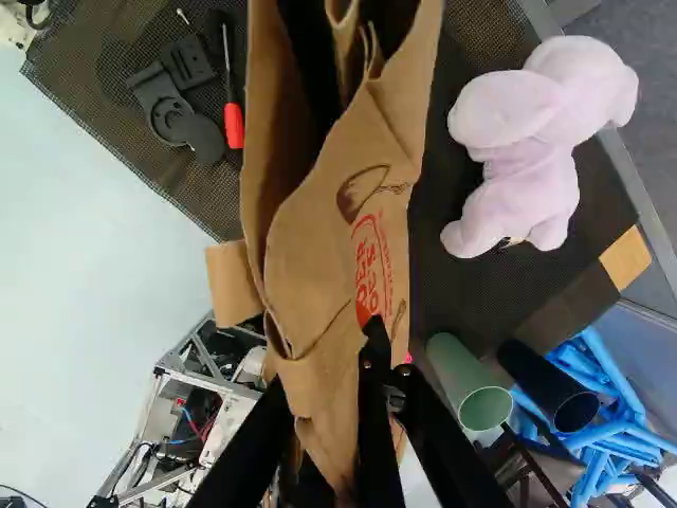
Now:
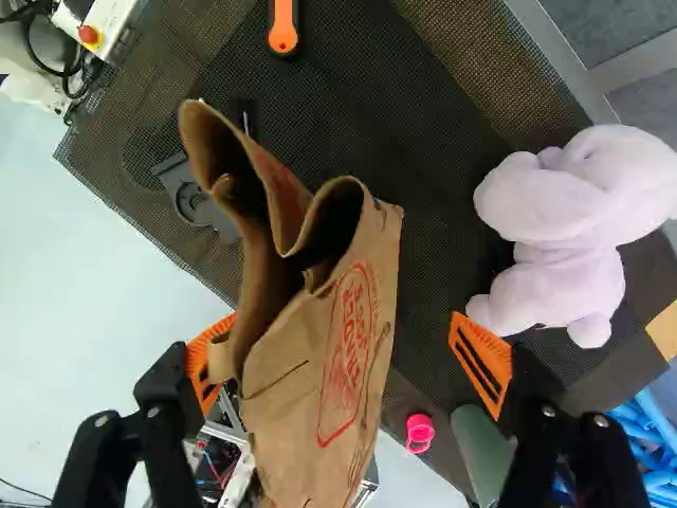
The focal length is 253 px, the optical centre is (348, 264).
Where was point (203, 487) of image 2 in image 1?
[182, 447]
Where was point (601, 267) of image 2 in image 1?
[559, 167]
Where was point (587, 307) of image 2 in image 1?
[548, 209]
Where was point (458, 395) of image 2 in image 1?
[431, 326]
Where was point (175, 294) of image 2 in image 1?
[145, 263]
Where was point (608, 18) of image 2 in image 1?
out of view
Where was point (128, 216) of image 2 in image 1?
[98, 135]
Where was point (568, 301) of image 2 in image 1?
[530, 204]
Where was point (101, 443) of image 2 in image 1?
on the gripper
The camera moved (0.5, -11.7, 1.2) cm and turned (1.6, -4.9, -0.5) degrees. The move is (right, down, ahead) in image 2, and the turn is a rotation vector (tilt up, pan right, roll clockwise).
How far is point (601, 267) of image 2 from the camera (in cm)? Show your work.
Same point in image 1: (559, 167)
Lens distortion: small
Without the rotation = (559, 167) rotated by (-1.6, 4.9, 0.5) degrees = (597, 170)
Shift in y = 170 − 267 = -97 px
Pixels from centre = 170 − 264 = -94 px
Depth = (focal length × move down − pixels from centre × move ahead) ÷ shift = (253 × (-11.7) − (-94) × 1.2) ÷ (-97) = (-2960.1 − (-112.8)) ÷ (-97) = -2847.3 ÷ (-97) = 29.4 cm
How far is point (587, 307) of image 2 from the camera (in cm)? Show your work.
Same point in image 1: (548, 209)
Lens distortion: small
Without the rotation = (548, 209) rotated by (-1.6, 4.9, 0.5) degrees = (585, 214)
Shift in y = 214 − 307 = -93 px
Pixels from centre = 214 − 264 = -50 px
Depth = (focal length × move down − pixels from centre × move ahead) ÷ shift = (253 × (-11.7) − (-50) × 1.2) ÷ (-93) = (-2960.1 − (-60)) ÷ (-93) = -2900.1 ÷ (-93) = 31.2 cm
